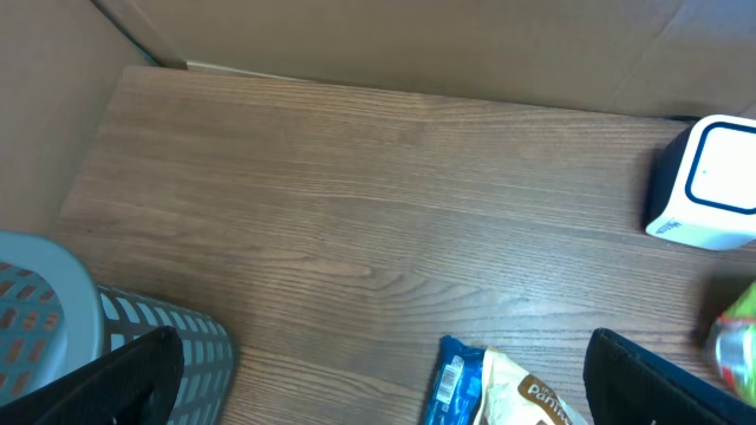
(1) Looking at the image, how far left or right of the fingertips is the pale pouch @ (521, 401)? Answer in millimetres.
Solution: It comes to 144 mm to the right.
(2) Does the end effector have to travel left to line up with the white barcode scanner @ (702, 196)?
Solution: No.
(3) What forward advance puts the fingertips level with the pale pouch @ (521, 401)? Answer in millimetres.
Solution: 192 mm ahead.
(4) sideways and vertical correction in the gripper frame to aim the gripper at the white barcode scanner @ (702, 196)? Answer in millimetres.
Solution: The in-plane displacement from the gripper axis to the white barcode scanner @ (702, 196) amounts to 331 mm to the right and 83 mm down.
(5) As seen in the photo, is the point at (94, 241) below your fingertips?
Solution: No.
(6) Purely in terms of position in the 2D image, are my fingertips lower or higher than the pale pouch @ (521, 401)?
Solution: In the 2D image, the fingertips appear higher than the pale pouch @ (521, 401).
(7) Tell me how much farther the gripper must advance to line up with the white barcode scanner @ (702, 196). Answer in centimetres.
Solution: The white barcode scanner @ (702, 196) is 28.8 cm ahead.
